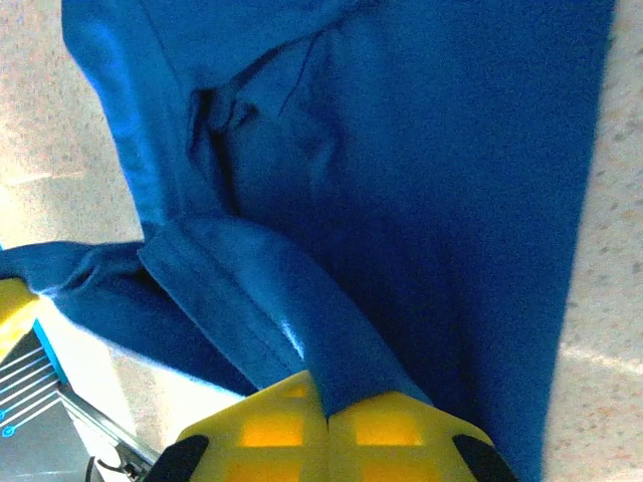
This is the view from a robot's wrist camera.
* **the point at (87, 42) depth estimate:** 0.209 m.
* **the point at (73, 148) distance from viewpoint:** 0.301 m.
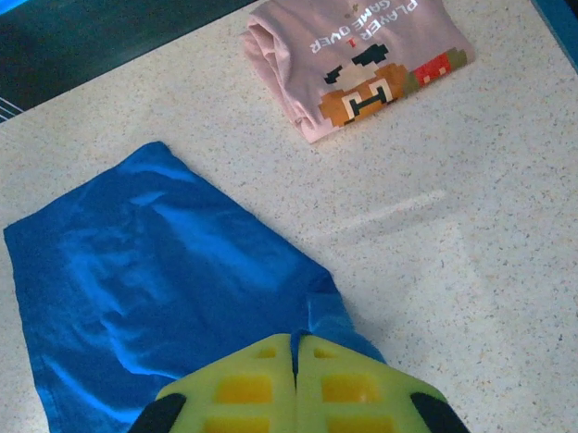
* **the point at (235, 392) depth estimate:** 0.072 m.
* **the point at (24, 259) distance from viewpoint:** 0.539 m.
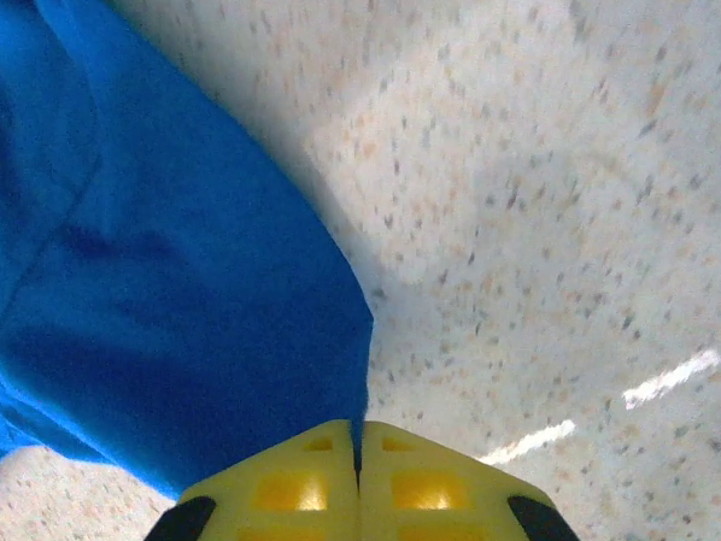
* **the point at (443, 495) depth estimate:** 0.072 m.
* **the point at (270, 501) distance from viewpoint:** 0.072 m.
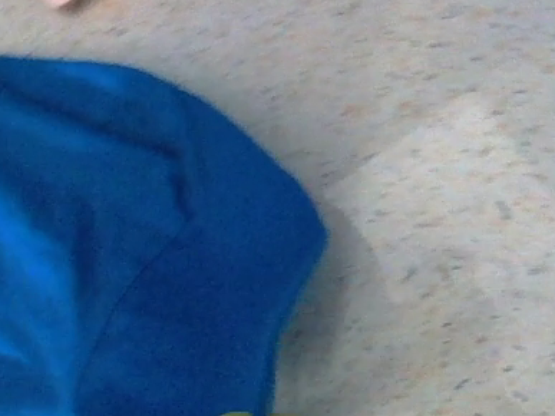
* **the point at (473, 280) depth estimate:** 0.218 m.
* **the point at (151, 16) distance from viewpoint:** 0.272 m.
